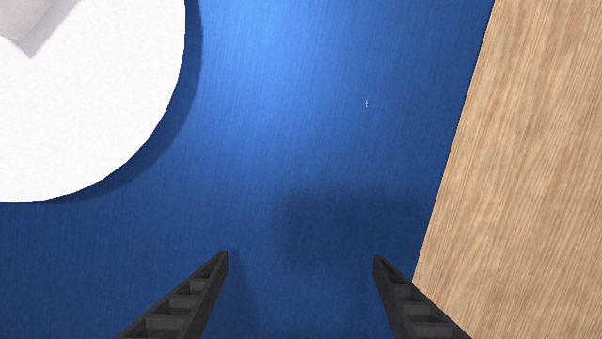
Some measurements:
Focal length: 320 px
Across and up/down, how far is the plate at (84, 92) from where the TCP is pointing?
Answer: 0.092m to the left, 0.072m up
Estimate the sideways and vertical offset of the surface at (76, 197) from the gripper's line of sight.
Answer: 0.104m to the left, 0.026m up
Find the gripper-frame vertical offset from the pointing axis to the surface at (349, 187).
Answer: 0.030m up
to get to the surface at (72, 230), which way does the gripper go and how far on each axis
Answer: 0.107m to the left, 0.010m up, 0.012m forward
Does aligning the hand with the surface at (349, 187) involve moving right? Answer yes or no.
Answer: yes
